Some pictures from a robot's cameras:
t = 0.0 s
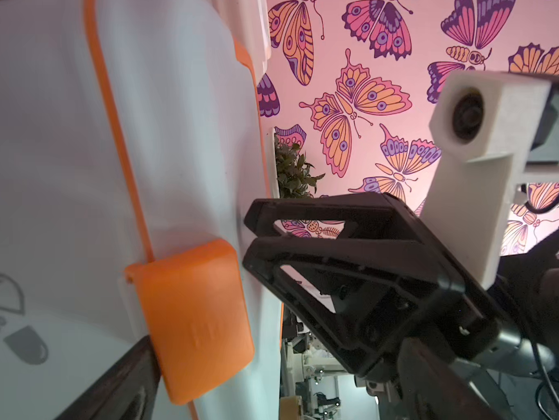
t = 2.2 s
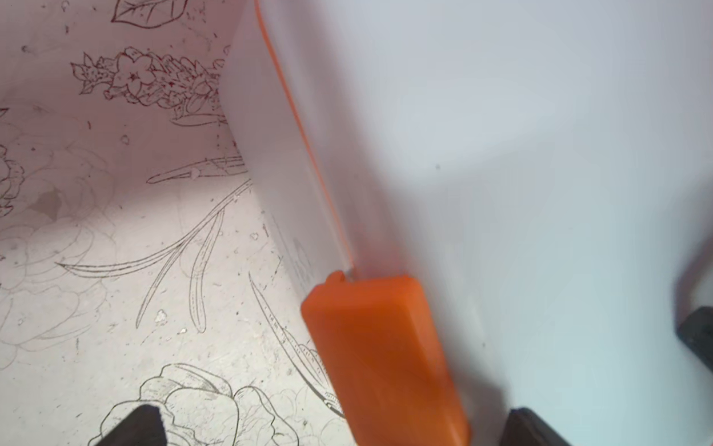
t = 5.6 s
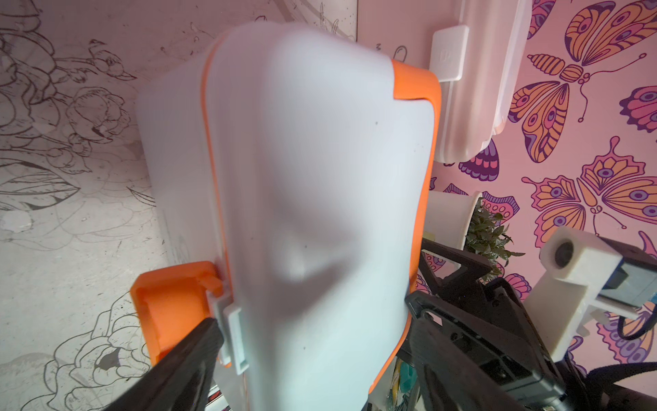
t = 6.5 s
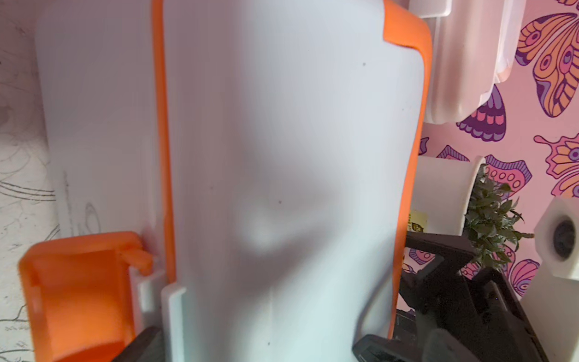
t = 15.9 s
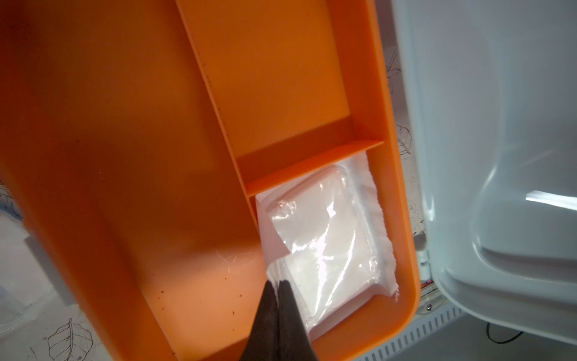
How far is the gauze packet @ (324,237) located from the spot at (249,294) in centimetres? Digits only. 5.8
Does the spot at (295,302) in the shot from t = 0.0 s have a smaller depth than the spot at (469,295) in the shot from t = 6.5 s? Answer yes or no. yes
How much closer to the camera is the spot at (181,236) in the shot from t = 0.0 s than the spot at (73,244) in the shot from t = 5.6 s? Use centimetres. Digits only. 5.5
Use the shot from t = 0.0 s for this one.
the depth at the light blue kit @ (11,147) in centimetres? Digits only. 8.5
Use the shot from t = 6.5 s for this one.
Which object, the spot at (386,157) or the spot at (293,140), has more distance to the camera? spot at (386,157)
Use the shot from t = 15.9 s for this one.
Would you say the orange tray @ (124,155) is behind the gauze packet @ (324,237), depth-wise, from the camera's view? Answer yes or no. no
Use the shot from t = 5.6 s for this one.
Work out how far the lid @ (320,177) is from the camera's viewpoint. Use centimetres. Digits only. 7.7
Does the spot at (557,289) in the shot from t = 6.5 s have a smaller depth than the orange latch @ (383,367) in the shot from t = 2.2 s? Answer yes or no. no
